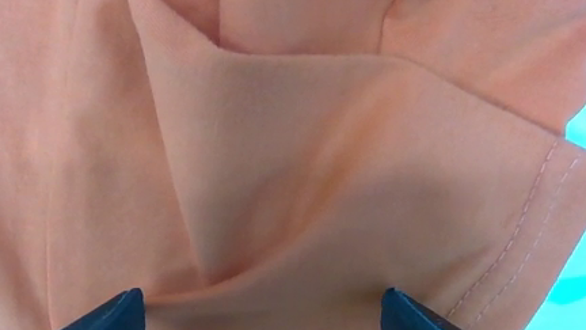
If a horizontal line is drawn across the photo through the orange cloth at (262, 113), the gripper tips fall below it.
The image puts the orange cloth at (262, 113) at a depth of 13.1 cm.
